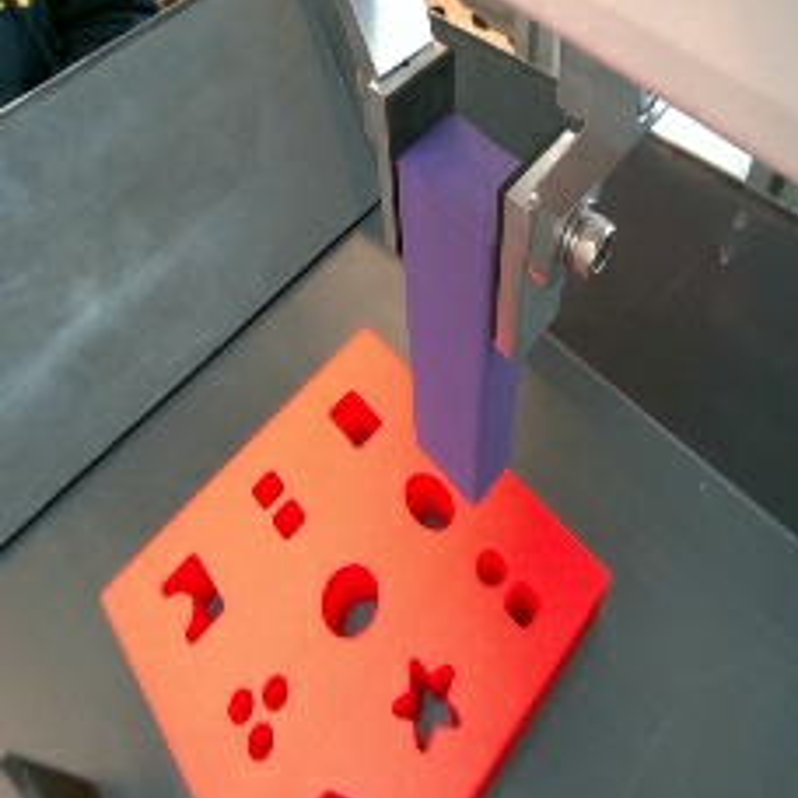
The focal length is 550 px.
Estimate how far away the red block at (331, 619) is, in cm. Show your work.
Real span: about 22.9 cm
Edge pixels: (202, 490), (489, 777)
Span in pixels = sqrt((489 - 202)^2 + (777 - 490)^2) = 406 px
Distance = focal length * real span / span in pixels = 550 * 22.9 / 406 = 31.0 cm
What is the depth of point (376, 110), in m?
0.13
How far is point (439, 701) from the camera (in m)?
0.33
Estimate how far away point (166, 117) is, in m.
0.48
